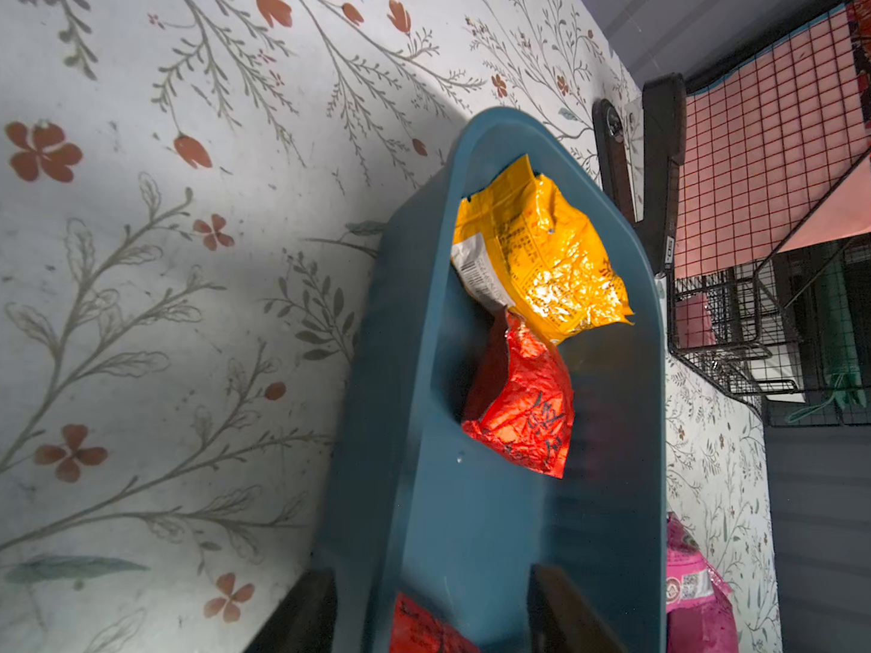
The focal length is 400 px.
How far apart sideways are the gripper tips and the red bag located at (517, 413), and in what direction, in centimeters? right 4.0 centimeters
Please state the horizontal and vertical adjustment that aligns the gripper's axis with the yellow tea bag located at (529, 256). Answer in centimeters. right 4.6 centimeters; up 4.6 centimeters
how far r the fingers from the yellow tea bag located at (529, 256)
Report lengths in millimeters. about 133 millimeters
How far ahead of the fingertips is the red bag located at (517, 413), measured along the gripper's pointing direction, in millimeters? about 87 millimeters
